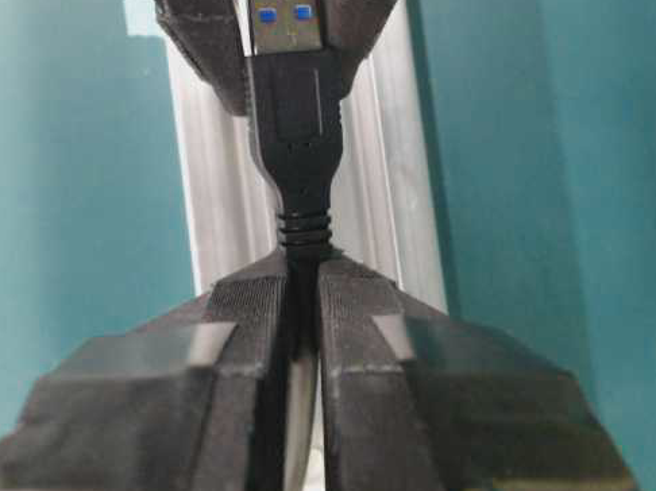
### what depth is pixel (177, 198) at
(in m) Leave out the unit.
0.236

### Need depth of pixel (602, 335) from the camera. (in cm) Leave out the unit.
24.4

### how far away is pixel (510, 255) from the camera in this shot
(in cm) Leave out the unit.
24.3

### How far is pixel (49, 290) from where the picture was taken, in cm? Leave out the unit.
23.2

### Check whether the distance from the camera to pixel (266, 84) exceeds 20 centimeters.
No.

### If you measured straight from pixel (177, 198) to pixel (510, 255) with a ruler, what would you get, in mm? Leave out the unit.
93

